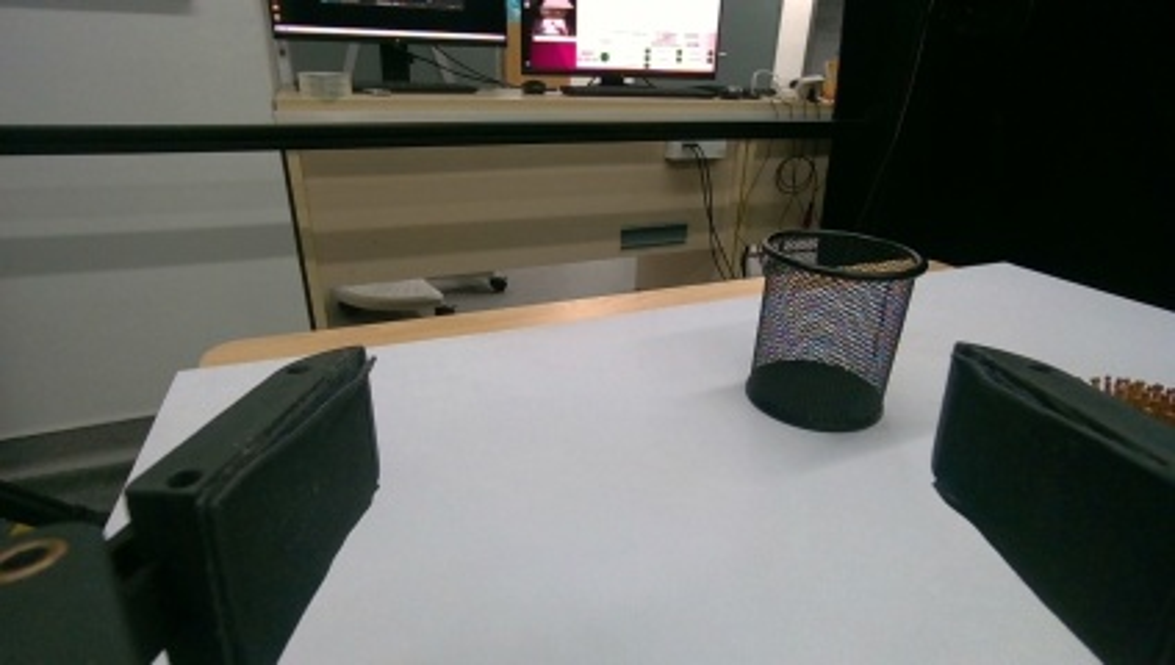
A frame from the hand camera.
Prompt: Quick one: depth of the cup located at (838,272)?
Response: 30.9 cm

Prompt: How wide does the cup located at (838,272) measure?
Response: 7.5 cm

